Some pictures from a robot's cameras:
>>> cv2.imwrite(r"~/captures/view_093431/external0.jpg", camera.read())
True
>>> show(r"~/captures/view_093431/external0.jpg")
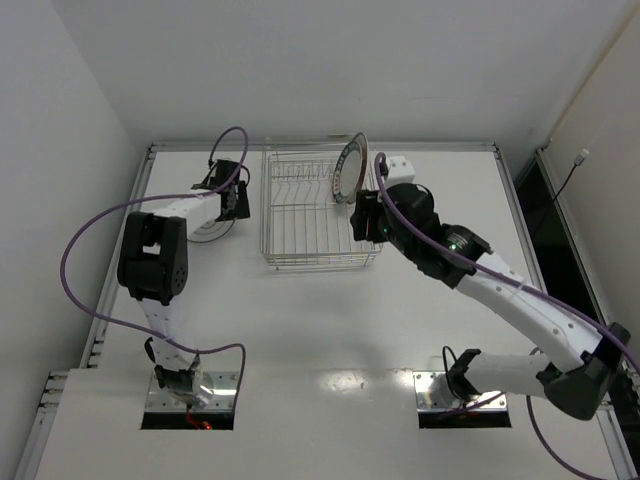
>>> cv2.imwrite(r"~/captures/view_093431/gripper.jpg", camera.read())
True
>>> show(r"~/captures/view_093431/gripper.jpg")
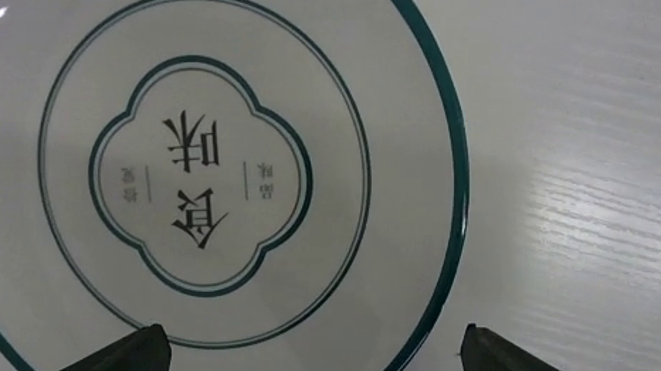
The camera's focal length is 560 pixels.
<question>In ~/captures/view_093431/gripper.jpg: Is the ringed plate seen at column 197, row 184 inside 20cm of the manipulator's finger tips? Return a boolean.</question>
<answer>True</answer>
